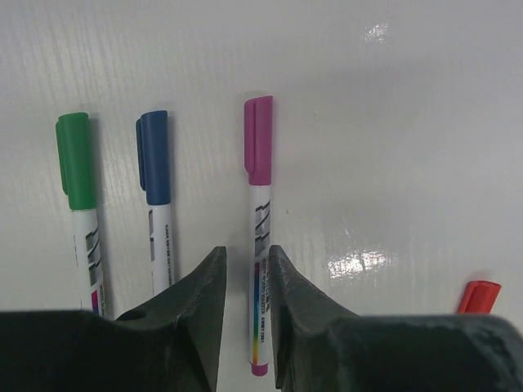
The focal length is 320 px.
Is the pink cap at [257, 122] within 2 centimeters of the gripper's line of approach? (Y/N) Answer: N
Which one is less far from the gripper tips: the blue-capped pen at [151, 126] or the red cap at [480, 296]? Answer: It's the blue-capped pen.
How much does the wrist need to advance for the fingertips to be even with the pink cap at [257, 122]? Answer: About 4.1 centimeters, forward only.
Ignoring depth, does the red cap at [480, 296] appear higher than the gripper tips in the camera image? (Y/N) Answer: N.
